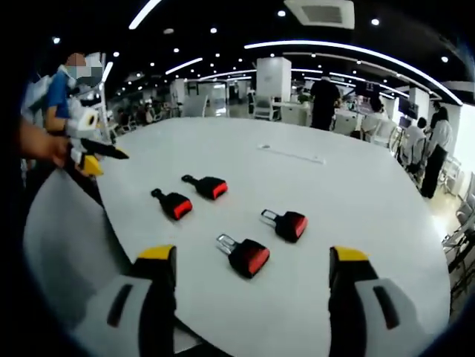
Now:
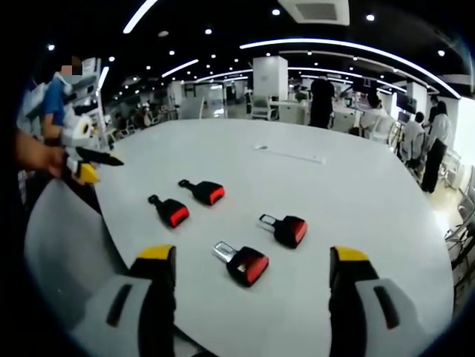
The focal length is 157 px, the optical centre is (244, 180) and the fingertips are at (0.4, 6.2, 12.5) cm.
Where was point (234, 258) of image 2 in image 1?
[236, 250]
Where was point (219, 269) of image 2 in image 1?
[221, 261]
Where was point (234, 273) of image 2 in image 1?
[236, 265]
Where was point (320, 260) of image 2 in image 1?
[320, 254]
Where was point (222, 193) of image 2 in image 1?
[225, 188]
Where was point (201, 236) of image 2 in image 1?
[204, 228]
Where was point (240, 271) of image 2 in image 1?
[241, 263]
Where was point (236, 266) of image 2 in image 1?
[238, 258]
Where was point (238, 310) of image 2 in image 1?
[240, 301]
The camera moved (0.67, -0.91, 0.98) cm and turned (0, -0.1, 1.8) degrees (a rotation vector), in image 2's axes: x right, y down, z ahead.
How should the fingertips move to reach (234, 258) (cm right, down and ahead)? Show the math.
Match in image 1: (236, 250)
Lens distortion: small
Without the rotation = (236, 250) rotated by (0, 0.1, -1.8) degrees = (238, 250)
Disparity in y = 250 - 258 = -8 px, too small to triangulate
Estimated depth: about 20.8 cm
Right of the camera: about -1.3 cm
Down from the camera: about 11.2 cm
From the fingertips = (right, down, depth) - fingertips = (-1.3, 11.2, 20.8) - (0.4, 6.2, 12.5) = (-1.7, 5.0, 8.3) cm
If I closed now, would that point be between the fingertips? no
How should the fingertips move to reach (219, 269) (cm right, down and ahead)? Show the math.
Match in image 1: (221, 261)
Lens distortion: too large to triangulate
Estimated depth: about 21.6 cm
Right of the camera: about -3.9 cm
Down from the camera: about 13.9 cm
From the fingertips = (right, down, depth) - fingertips = (-3.9, 13.9, 21.6) - (0.4, 6.2, 12.5) = (-4.3, 7.7, 9.1) cm
If I closed now, would that point be between the fingertips? no
